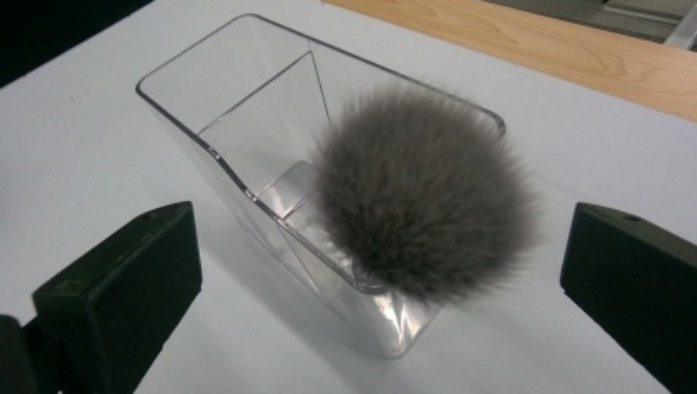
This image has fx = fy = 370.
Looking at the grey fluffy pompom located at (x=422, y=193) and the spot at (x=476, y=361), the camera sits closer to the grey fluffy pompom located at (x=422, y=193).
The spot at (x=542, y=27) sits 321 mm from the camera.
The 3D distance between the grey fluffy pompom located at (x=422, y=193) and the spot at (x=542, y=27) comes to 353 mm.
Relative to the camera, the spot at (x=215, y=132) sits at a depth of 135 mm.
